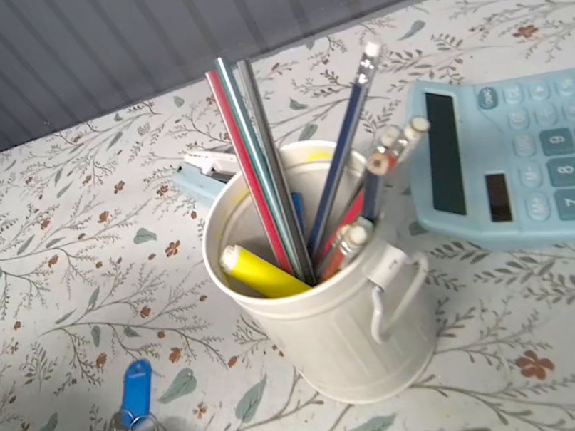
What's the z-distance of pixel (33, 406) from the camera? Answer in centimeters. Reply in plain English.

The distance between the lens and pixel (33, 406) is 39.5 cm.

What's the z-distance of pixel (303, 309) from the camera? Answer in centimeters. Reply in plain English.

Pixel (303, 309) sits 22.4 cm from the camera.

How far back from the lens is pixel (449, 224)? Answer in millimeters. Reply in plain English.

Along the camera's viewing axis, pixel (449, 224) is 303 mm out.

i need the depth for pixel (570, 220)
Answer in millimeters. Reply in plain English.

Pixel (570, 220) lies at roughly 294 mm from the camera.

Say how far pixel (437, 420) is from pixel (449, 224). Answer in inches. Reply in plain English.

A string stretched from pixel (437, 420) to pixel (449, 224) would measure 3.9 in.

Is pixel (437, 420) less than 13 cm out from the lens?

nope

